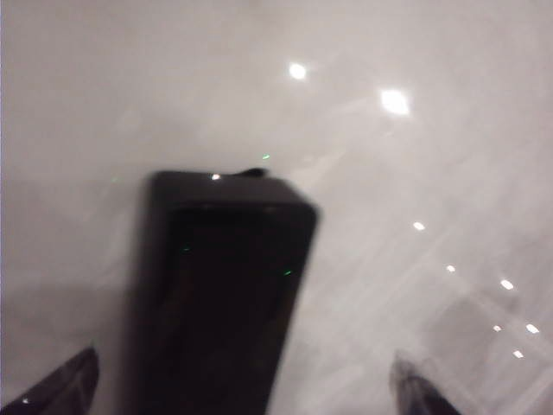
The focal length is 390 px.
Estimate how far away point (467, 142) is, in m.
0.176
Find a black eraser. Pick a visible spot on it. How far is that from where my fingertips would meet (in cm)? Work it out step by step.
Where the fingertips would meet: pixel (245, 365), depth ~ 9.5 cm
Black eraser: pixel (220, 284), depth ~ 11.8 cm
Ahead = object depth - fingertip depth = 11.8 - 9.5 = 2.3 cm
Right of the fingertips ~ -1.0 cm
Down from the fingertips ~ -1.5 cm
Total distance = sqrt(ahead**2 + right**2 + down**2) = sqrt(2.3**2 + (-1.0)**2 + (-1.5)**2) = 2.9 cm
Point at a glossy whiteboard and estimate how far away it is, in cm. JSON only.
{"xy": [416, 190], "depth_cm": 17.6}
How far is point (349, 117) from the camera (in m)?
0.147
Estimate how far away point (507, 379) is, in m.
0.291
